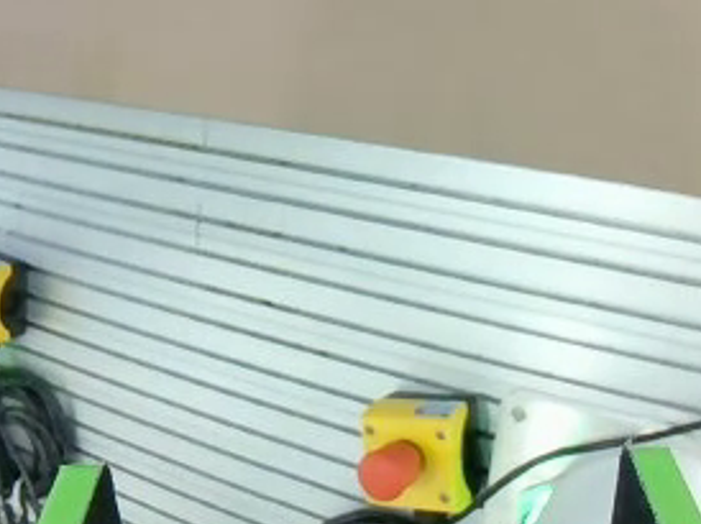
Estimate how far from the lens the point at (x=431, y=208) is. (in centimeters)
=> Approx. 69 cm
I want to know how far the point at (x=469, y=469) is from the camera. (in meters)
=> Approx. 0.71 m
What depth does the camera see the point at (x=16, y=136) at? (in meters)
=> Approx. 0.89 m
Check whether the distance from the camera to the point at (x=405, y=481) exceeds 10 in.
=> Yes
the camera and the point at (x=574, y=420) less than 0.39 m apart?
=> No
